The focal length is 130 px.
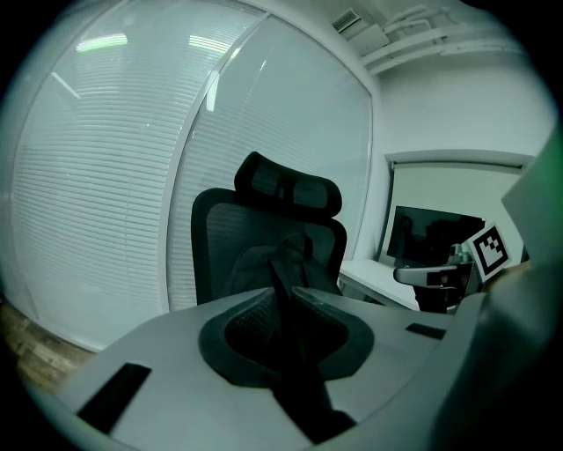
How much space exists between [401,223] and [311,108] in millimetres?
986

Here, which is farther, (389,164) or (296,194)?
(389,164)

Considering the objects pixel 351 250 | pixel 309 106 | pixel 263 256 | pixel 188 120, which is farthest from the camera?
pixel 351 250

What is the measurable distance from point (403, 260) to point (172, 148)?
142.8 centimetres

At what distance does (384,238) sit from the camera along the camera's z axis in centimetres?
116.7

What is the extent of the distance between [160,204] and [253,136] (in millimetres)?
447

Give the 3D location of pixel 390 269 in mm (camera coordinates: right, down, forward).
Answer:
(825, 347, 824)

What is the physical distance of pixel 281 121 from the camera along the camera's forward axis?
53.6 centimetres

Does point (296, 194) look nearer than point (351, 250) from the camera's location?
Yes

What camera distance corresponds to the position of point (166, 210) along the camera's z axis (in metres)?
0.381

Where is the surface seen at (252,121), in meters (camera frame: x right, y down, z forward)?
(-0.125, -0.437, 0.476)

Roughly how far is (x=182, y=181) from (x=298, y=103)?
68.0 cm

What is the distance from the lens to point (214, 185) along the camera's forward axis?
1.484ft

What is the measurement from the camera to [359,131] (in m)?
0.861

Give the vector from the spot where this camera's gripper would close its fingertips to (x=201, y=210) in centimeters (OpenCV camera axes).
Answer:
(-21.3, -8.8, 19.8)

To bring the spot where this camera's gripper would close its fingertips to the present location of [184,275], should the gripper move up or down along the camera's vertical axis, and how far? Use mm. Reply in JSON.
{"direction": "down", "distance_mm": 147}

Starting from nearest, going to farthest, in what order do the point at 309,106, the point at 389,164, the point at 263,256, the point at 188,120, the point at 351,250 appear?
the point at 263,256
the point at 188,120
the point at 309,106
the point at 351,250
the point at 389,164

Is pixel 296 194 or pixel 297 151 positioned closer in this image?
pixel 296 194

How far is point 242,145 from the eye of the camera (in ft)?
1.565

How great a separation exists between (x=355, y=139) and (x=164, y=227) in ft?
4.200

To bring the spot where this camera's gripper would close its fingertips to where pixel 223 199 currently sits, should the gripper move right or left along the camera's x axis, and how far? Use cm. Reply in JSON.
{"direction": "left", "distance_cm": 16.6}

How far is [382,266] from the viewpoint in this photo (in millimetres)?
899

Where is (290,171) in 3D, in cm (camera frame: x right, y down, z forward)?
(3.0, -18.8, 44.8)

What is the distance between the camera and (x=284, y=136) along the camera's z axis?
560 millimetres

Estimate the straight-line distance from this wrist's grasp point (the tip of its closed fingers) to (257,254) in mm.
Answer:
205

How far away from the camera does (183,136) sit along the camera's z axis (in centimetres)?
36.1

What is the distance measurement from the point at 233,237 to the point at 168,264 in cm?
32.6
